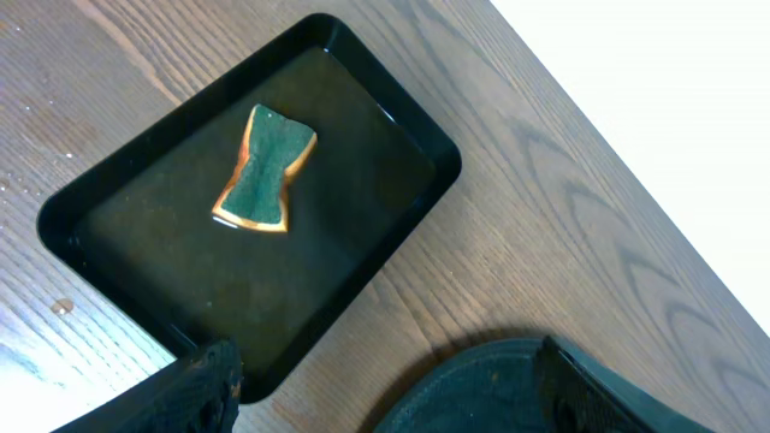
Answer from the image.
The sponge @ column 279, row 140 is how far from the camera? Use a full sentence. -> The sponge appears at a camera distance of 305 mm.
Sideways, where's the sponge compared to the fingertips? Use a full sentence. -> The horizontal offset in the image from the tool tip to the sponge is 85 mm left.
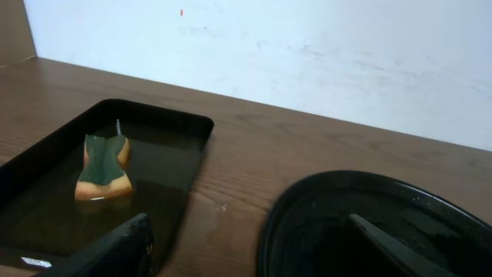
The tray @ column 50, row 226 is how far from the camera? Use a full sentence. -> The tray @ column 50, row 226 appears at a camera distance of 245 mm.
Sideways, where's the tray @ column 50, row 226 compared to the fingertips? Use a full sentence. -> The horizontal offset in the image from the tool tip to the tray @ column 50, row 226 is 196 mm left.
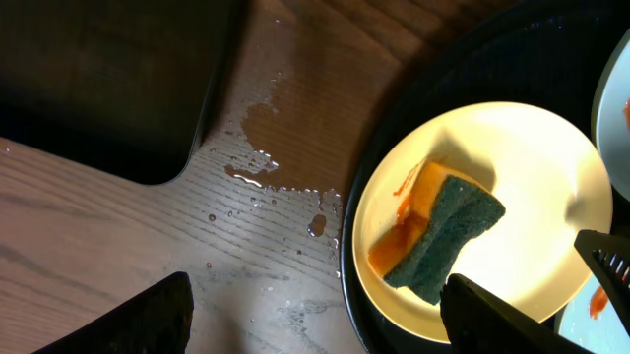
The yellow plate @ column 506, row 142 is how far from the camera? Use a full sentence. -> The yellow plate appears at a camera distance of 224 mm.
Sideways, where's the tray @ column 530, row 59 compared to the fingertips? Use a full sentence. -> The horizontal offset in the image from the tool tip to the tray @ column 530, row 59 is 142 mm right.
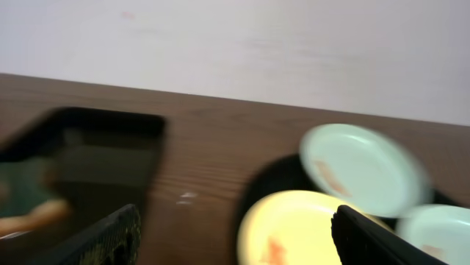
The yellow plate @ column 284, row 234 is how far from the camera? Use a full sentence. -> The yellow plate appears at a camera distance of 284 mm.
Sideways, where's the tray @ column 101, row 143 compared to the fingertips? Use a full sentence. -> The horizontal offset in the image from the tool tip to the tray @ column 101, row 143 is 221 mm left.
